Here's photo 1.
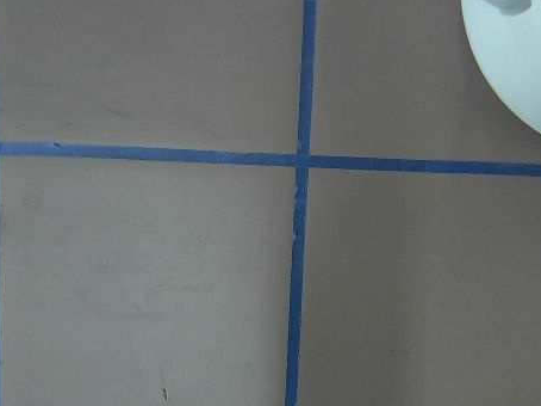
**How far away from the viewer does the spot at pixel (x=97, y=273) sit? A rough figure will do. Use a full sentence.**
The camera sees the spot at pixel (x=97, y=273) at a depth of 0.44 m.

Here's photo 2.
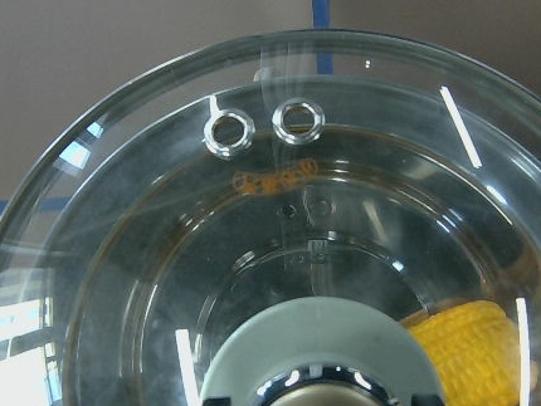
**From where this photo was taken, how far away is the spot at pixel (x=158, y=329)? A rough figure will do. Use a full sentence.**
The spot at pixel (x=158, y=329) is at a depth of 0.24 m.

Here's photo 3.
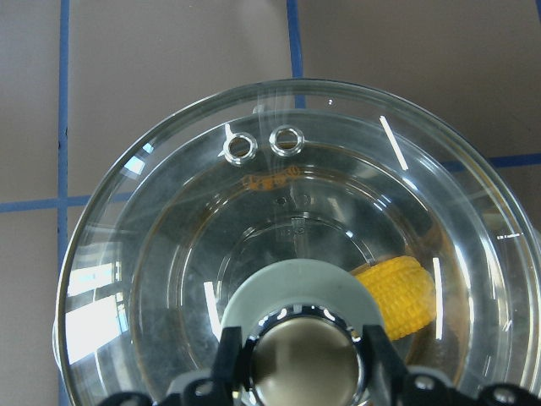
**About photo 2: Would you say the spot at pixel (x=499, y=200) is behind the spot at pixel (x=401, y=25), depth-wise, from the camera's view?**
No.

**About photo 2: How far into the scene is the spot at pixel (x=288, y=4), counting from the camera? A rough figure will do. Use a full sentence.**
The spot at pixel (x=288, y=4) appears at a camera distance of 0.38 m.

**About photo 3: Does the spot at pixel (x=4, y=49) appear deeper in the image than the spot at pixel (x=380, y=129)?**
Yes.

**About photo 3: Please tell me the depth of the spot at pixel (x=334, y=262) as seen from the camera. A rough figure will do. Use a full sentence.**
The spot at pixel (x=334, y=262) appears at a camera distance of 0.26 m.

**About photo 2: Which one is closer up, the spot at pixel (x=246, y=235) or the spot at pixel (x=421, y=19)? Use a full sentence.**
In the comparison between the spot at pixel (x=246, y=235) and the spot at pixel (x=421, y=19), the closer to the camera is the spot at pixel (x=246, y=235).

